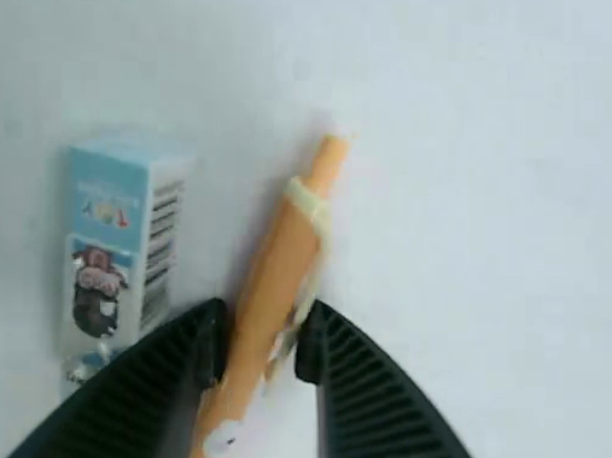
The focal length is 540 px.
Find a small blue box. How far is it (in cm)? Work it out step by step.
Location: (115, 247)
Edge pixels: (62, 262), (173, 269)
Size in the image = sqrt((173 - 62)^2 + (269 - 262)^2) = 111 px
True size ≈ 2.5 cm
Distance = focal length * true size / size in the image = 540 * 2.5 / 111 = 12.2 cm
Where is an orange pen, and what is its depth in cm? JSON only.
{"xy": [274, 280], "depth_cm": 12.6}
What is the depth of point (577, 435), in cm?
14.8
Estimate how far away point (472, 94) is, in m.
0.12
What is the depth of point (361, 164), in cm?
12.1
